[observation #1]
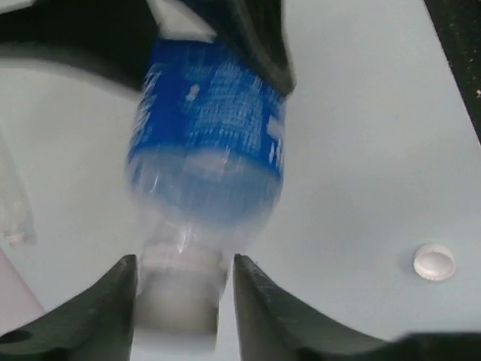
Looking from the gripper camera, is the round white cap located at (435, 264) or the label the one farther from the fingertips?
round white cap
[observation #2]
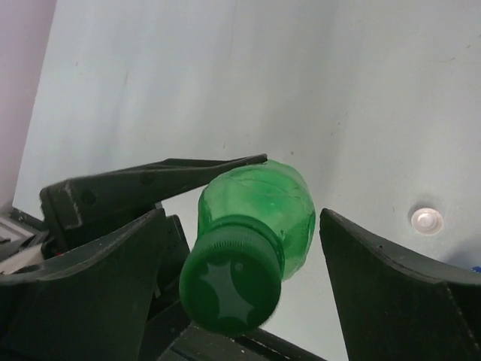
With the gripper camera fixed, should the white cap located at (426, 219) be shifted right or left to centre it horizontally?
left
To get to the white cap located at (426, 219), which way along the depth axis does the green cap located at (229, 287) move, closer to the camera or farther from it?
farther
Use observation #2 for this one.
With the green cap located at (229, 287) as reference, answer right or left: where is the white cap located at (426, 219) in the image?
right
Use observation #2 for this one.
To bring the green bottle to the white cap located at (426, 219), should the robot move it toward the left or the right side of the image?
right
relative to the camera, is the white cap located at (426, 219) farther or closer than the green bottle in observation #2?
farther
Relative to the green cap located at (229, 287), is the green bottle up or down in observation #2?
up
